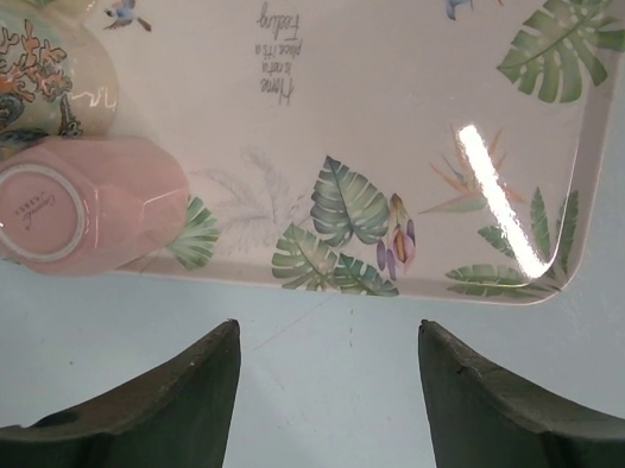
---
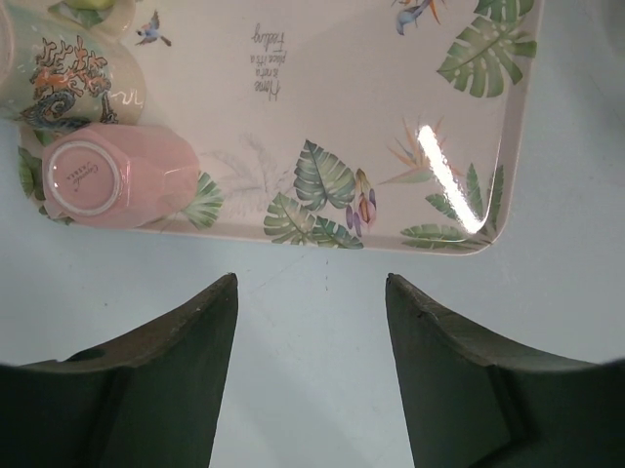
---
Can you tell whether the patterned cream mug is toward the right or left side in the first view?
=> left
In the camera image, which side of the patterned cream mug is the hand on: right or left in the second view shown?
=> right
